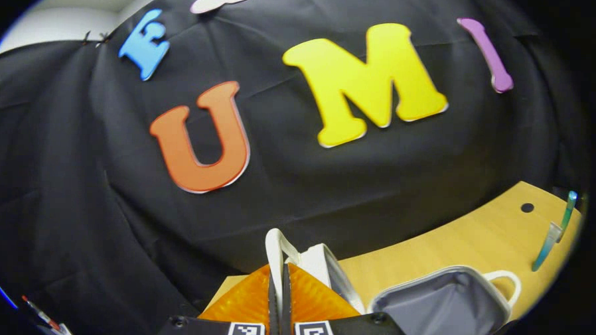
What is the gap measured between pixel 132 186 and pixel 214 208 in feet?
1.019

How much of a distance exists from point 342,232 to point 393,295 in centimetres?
24.9

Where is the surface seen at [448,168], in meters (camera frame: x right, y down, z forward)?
(0.396, 0.000, 0.454)

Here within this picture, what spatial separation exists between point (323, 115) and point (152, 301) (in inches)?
33.32

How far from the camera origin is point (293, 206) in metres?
0.519

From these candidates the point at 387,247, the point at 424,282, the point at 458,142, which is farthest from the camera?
the point at 387,247

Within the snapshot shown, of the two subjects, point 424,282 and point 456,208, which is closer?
point 424,282

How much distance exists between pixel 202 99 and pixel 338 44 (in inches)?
15.28

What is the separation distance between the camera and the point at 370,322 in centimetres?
5.8

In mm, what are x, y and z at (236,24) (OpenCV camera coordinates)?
(-164, -469, 461)

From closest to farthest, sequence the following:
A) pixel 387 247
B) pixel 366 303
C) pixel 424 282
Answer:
pixel 424 282
pixel 366 303
pixel 387 247

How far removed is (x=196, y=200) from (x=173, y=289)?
1.316 ft

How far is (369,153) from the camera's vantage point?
47.3 cm

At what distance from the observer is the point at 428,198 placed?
47.8 cm

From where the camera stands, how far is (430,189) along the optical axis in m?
0.472

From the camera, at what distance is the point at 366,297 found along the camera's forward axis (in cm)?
35.7

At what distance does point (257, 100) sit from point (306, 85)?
0.417 ft

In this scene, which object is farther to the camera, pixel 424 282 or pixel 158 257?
pixel 158 257

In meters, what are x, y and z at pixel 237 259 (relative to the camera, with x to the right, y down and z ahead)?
(-0.179, 0.313, 0.565)

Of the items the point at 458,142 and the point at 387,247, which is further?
the point at 387,247

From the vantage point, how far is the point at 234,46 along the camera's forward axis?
18.70 inches

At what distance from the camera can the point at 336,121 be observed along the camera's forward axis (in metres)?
0.470

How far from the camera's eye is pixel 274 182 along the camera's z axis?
1.687 feet
